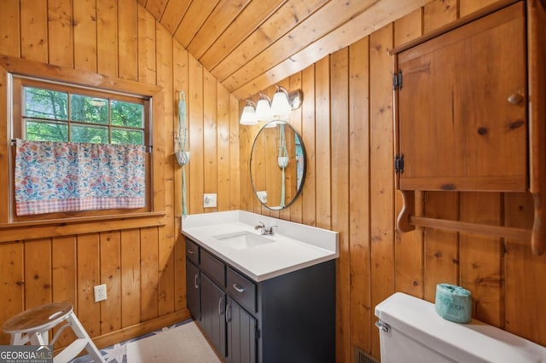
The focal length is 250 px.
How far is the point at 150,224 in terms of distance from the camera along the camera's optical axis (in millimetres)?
2072

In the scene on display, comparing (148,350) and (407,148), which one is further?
(148,350)

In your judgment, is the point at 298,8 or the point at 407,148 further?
the point at 298,8

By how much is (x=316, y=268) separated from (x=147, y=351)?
146cm

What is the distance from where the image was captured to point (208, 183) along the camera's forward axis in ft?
7.77

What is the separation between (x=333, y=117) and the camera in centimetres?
156

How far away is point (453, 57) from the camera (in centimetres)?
94

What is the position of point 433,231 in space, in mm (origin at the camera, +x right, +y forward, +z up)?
(734, 1135, -228)

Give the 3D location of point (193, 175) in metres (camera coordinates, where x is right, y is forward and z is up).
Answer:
(-0.73, 2.28, 0.05)

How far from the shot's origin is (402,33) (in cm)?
121

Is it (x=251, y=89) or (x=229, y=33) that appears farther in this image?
(x=251, y=89)

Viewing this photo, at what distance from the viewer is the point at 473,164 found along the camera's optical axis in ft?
2.94

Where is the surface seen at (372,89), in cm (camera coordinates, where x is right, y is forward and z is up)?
(54, 135, 50)

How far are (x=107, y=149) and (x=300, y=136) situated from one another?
1464 millimetres

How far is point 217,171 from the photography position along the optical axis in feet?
7.96

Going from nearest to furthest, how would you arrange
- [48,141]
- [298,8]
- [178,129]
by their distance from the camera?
[298,8]
[48,141]
[178,129]

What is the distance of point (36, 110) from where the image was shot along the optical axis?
1.72 meters

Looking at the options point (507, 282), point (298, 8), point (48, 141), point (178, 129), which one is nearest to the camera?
point (507, 282)

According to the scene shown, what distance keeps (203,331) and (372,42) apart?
7.71ft

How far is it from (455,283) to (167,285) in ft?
6.89

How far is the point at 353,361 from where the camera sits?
1.45 metres

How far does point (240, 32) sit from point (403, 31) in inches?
42.9

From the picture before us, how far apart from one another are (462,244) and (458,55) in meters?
0.75
